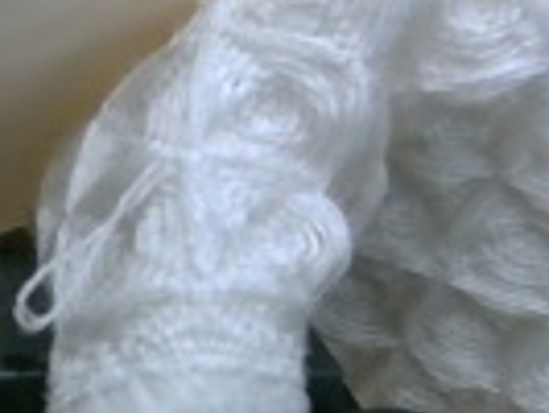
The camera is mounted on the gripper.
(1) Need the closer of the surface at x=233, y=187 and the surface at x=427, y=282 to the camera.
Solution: the surface at x=233, y=187
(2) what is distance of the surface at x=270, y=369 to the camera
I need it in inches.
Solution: about 2.8in
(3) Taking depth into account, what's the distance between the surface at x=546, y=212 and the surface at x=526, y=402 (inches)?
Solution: about 0.9in
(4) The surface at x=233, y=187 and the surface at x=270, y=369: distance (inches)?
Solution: about 0.6in
